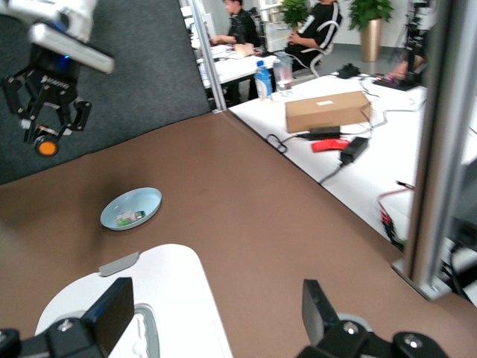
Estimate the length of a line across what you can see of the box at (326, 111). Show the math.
Physical span ≈ 29.6 cm
Endpoints: (286, 117), (370, 105)
Span in the image = √((370 − 286)² + (117 − 105)²) = 85 px
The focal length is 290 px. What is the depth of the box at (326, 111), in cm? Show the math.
Distance from the camera = focal length × physical span / span in the image = 290 × 29.6 / 85 = 101.0 cm
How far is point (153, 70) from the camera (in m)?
1.357
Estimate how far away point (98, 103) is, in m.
1.330
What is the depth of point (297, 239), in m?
0.630
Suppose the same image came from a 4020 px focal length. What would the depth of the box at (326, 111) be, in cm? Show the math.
Distance from the camera = focal length × physical span / span in the image = 4020 × 29.6 / 85 = 1399.9 cm
